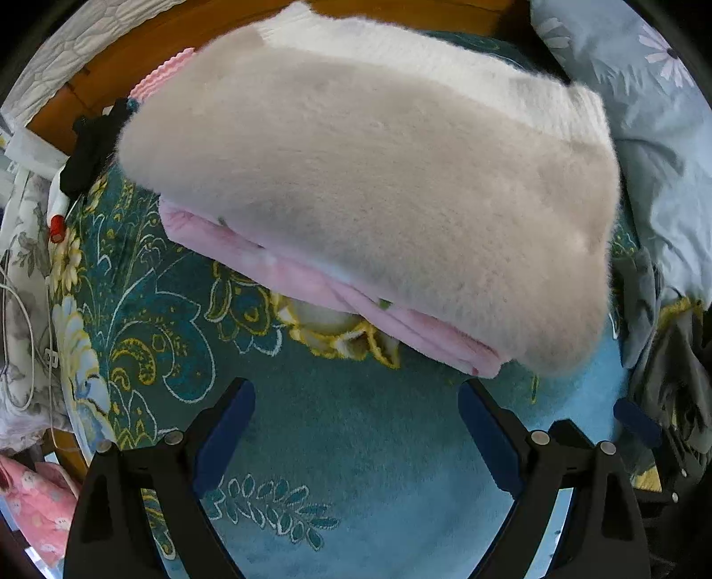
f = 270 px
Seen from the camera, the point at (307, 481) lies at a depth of 17.2 centimeters.
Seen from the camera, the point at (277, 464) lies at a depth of 16.9 centimeters.
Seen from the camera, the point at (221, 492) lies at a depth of 15.6 centimeters.
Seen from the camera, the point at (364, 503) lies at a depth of 17.8 centimeters.
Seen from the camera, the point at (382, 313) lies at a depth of 17.1 centimeters.
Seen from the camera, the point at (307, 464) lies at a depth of 17.4 centimeters.
